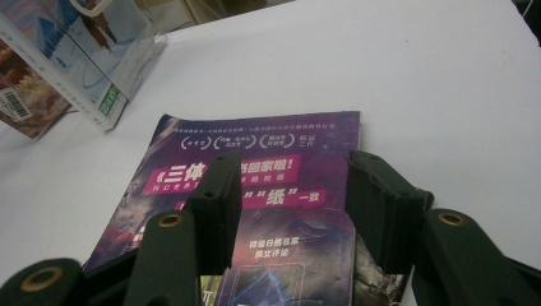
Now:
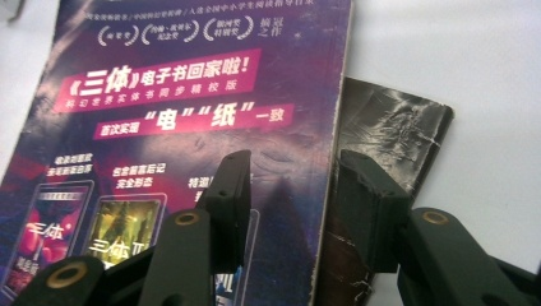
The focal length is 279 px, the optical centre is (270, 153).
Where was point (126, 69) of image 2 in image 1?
[201, 165]
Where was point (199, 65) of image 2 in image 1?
[257, 164]
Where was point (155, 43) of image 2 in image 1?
[223, 149]
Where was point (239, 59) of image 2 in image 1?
[285, 160]
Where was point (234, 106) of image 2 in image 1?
[283, 191]
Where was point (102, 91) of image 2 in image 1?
[182, 179]
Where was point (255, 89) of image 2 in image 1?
[298, 180]
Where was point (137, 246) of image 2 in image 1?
[206, 294]
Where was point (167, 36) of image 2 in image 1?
[233, 144]
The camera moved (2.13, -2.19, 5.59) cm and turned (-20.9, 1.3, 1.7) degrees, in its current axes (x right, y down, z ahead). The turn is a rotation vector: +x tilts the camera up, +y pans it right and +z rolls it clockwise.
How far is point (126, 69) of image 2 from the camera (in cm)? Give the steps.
Match in image 1: (201, 165)
Lens distortion: small
With the camera's turn undone = (201, 165) rotated by (20.9, -1.3, -1.7) degrees = (189, 62)
Shift in x = 189 − 126 = 63 px
Pixels from centre = 189 − 270 = -81 px
Depth = (focal length × move right − pixels from centre × move ahead) / shift = (279 × 2.13 − (-81) × 5.59) / 63 = (594.27 − (-452.79)) / 63 = 1047.06 / 63 = 16.6 cm
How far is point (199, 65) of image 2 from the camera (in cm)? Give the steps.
Match in image 1: (257, 164)
Lens distortion: small
With the camera's turn undone = (257, 164) rotated by (20.9, -1.3, -1.7) degrees = (248, 59)
Shift in x = 248 − 199 = 49 px
Pixels from centre = 248 − 270 = -22 px
Depth = (focal length × move right − pixels from centre × move ahead) / shift = (279 × 2.13 − (-22) × 5.59) / 49 = (594.27 − (-122.98)) / 49 = 717.25 / 49 = 14.6 cm
